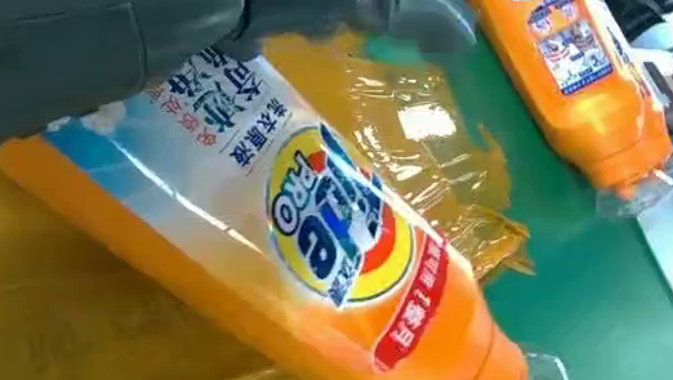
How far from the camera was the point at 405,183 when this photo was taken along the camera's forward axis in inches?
10.80

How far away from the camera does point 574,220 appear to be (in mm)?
366

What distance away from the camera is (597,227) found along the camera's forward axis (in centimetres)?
38.0

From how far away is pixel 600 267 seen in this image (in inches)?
14.22

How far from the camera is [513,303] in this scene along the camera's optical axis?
29.5 cm

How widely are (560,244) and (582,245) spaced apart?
24 millimetres

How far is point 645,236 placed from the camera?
0.413 meters

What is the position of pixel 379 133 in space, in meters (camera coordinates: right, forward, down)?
(0.022, 0.278, -0.029)

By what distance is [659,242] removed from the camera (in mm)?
422

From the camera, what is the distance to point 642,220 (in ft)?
1.380

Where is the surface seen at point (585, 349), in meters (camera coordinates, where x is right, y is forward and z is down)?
(0.143, 0.318, 0.092)

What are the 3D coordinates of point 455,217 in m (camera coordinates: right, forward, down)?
(0.062, 0.290, 0.014)

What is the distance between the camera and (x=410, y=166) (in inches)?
11.18
